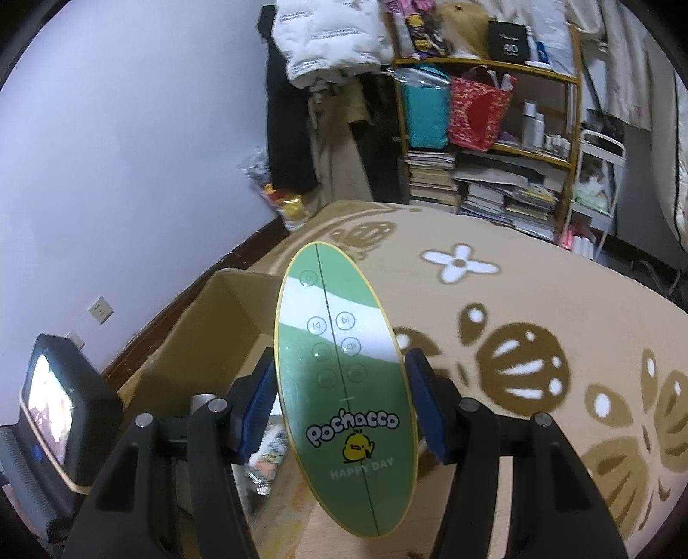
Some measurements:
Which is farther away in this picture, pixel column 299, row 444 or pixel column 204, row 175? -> Pixel column 204, row 175
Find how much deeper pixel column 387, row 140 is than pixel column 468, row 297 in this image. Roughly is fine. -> Approximately 72 cm
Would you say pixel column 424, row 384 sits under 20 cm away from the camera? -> Yes
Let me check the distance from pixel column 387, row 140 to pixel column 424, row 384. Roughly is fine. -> Approximately 115 cm
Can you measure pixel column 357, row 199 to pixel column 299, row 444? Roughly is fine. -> Approximately 110 cm
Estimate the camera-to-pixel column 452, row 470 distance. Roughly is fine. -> Approximately 17 cm
